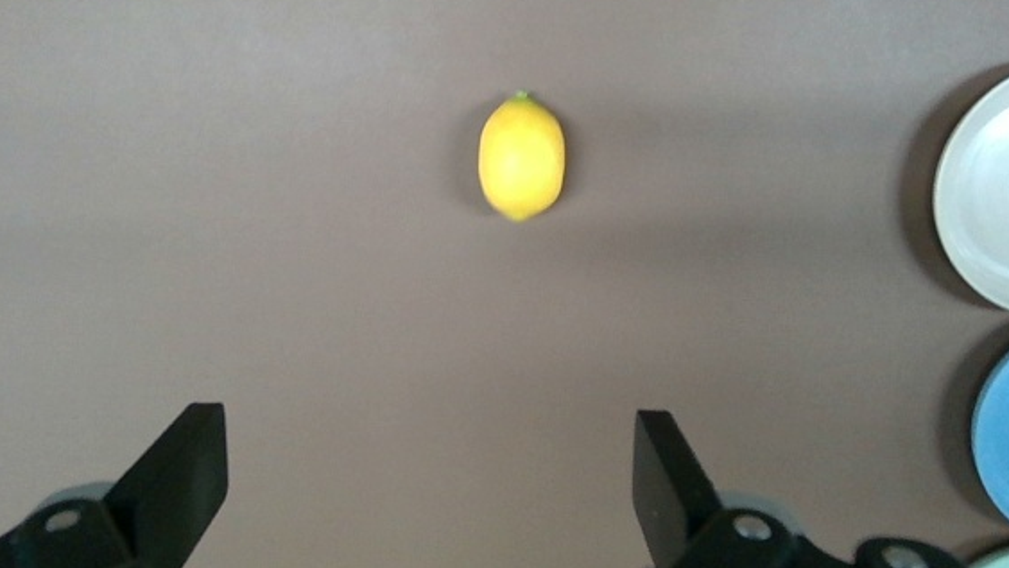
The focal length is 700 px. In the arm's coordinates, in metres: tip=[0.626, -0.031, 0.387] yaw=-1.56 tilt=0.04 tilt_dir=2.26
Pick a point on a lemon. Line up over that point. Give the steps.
Lemon: pixel (524, 142)
Spot straight below the gripper: (476, 206)
Offset right in the picture ≈ 0.037 m
Offset up in the picture ≈ 0.053 m
Picture right, in the arm's axes = (cos(yaw), sin(yaw)) = (cos(-1.56), sin(-1.56)) = (0.011, -1.000)
Picture up, in the arm's axes = (-sin(yaw), cos(yaw)) = (1.000, 0.011)
Move = offset right * picture right + offset up * picture up = 0.037 * (0.011, -1.000) + 0.053 * (1.000, 0.011) = (0.053, -0.036) m
New position = tip + move = (0.626, -0.031) + (0.053, -0.036) = (0.679, -0.067) m
Distance to move = sqrt(0.053^2 + (-0.036)^2) = 0.064 m
Already lined up (within 0.02 m)? 0.064 >= 0.02, so no
